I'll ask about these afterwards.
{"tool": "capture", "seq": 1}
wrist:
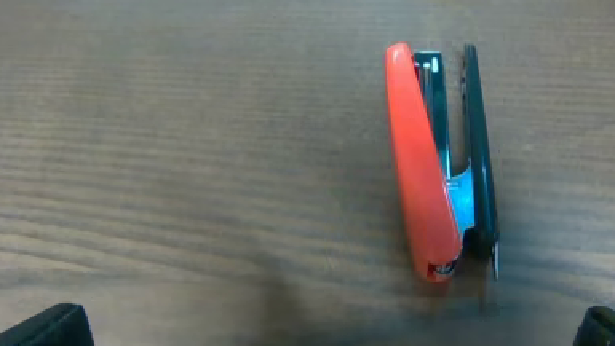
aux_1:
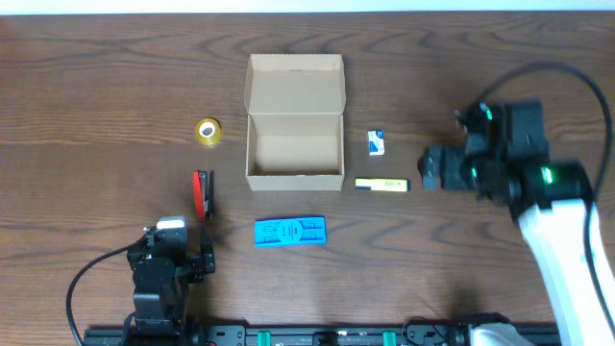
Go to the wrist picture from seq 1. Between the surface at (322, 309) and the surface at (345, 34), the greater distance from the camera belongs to the surface at (345, 34).
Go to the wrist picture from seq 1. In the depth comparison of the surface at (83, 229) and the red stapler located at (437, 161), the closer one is the red stapler located at (437, 161).
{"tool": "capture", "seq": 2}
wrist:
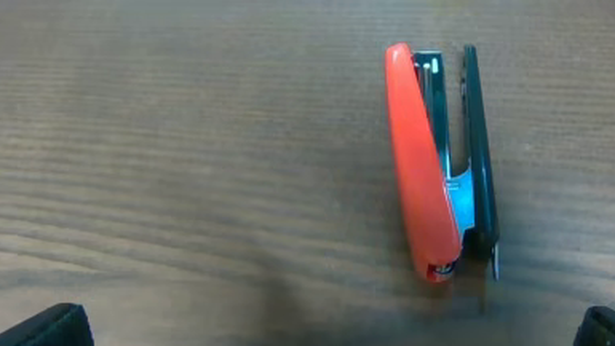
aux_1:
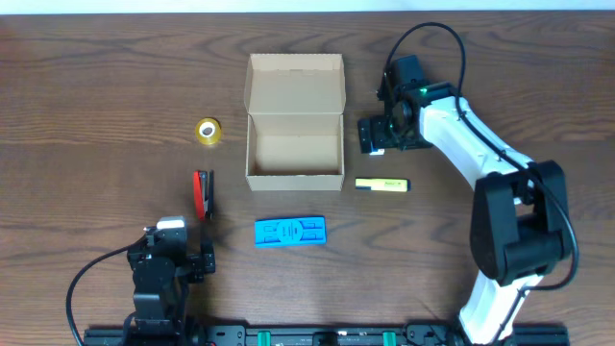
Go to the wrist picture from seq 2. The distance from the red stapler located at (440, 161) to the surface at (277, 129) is 0.079 m.
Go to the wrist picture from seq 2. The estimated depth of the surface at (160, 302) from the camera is 0.204 m.
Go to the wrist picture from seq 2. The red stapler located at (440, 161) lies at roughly 0.191 m from the camera.
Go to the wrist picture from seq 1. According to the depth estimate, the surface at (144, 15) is 0.289 m from the camera.
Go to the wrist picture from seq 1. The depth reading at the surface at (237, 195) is 0.222 m.
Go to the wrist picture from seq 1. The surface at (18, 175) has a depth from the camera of 0.246 m.
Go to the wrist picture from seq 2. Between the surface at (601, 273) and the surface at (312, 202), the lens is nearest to the surface at (601, 273).
